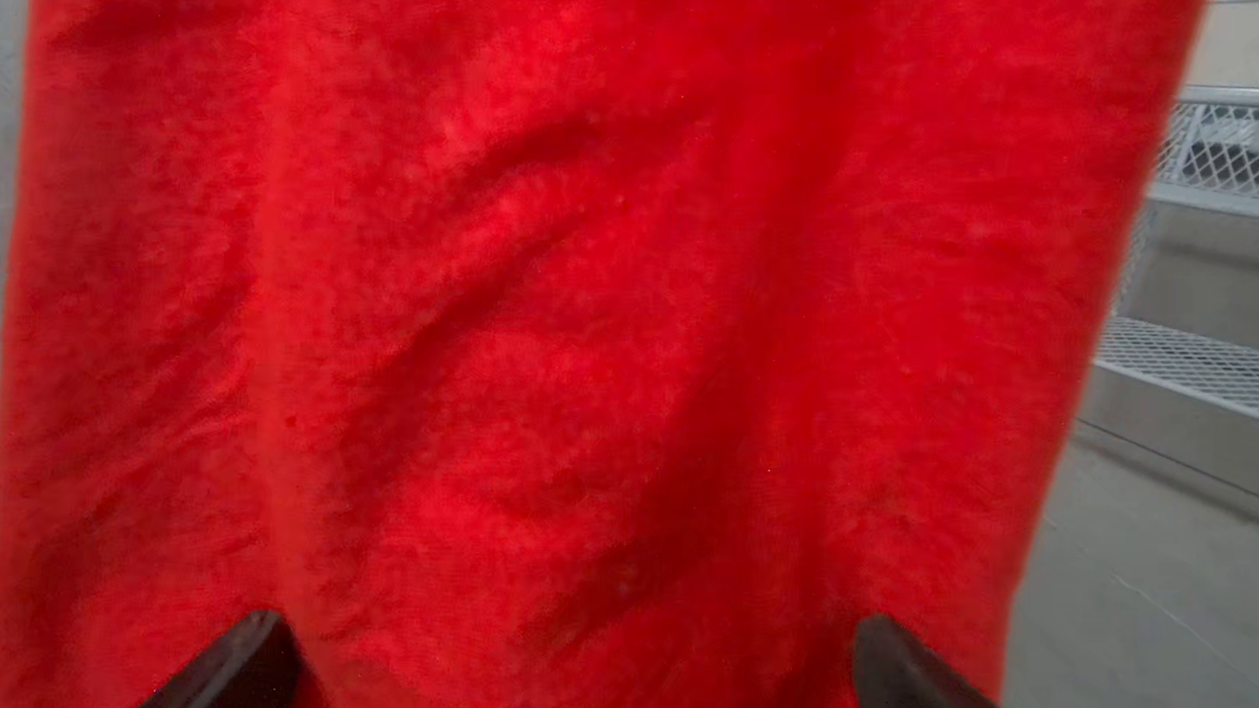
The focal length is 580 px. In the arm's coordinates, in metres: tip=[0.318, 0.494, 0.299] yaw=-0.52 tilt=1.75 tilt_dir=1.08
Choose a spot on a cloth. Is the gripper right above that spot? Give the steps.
Cloth: pixel (586, 194)
Where the gripper would land: (564, 636)
Error right in the picture ≈ -0.008 m (measured in the arm's xy plane; from this camera angle, the point appears right of the landing spot)
Error up in the picture ≈ -0.004 m
Picture right, in the arm's axes = (cos(yaw), sin(yaw)) = (cos(-0.52), sin(-0.52)) = (0.868, -0.497)
Picture up, in the arm's axes = (-sin(yaw), cos(yaw)) = (0.497, 0.868)
Move = error right × picture right + error up × picture up = -0.008 × (0.868, -0.497) + (-0.004) × (0.497, 0.868) = (-0.009, 0.001) m
New position = tip + move = (0.318, 0.494) + (-0.009, 0.001) = (0.309, 0.495) m
Distance to move = √((-0.009)² + 0.001²) = 0.009 m
Lined up (within 0.02 m)? 0.009 < 0.02, so yes
